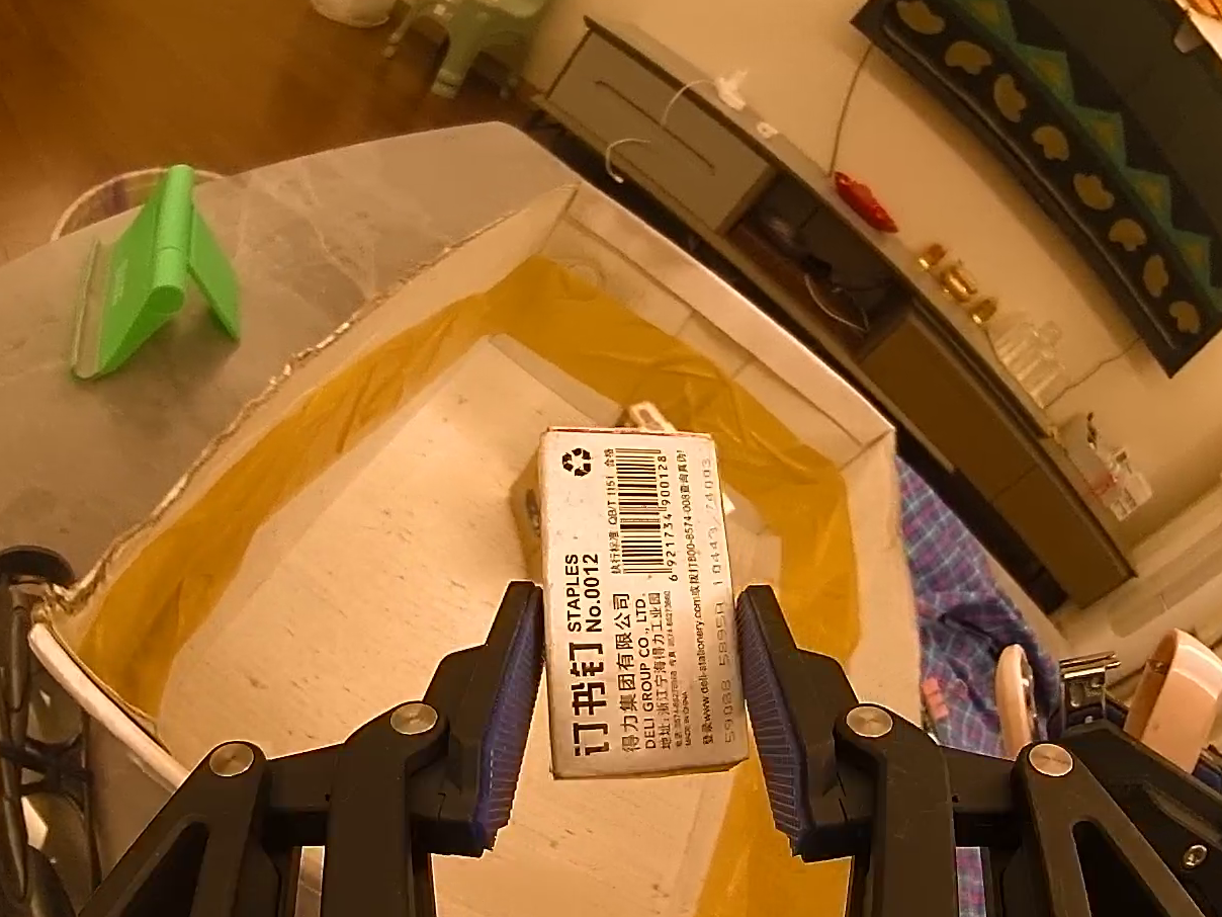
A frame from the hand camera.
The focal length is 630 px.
please estimate depth for the staple box @ (640, 599)
Tell me briefly.
Maybe 11.1 cm.

i need the depth for the green stand @ (160, 275)
Tell me briefly.
19.3 cm from the camera.

Not the length, the width: how wide is the staple box @ (640, 599)? Tell me briefly.
Just about 3.6 cm.

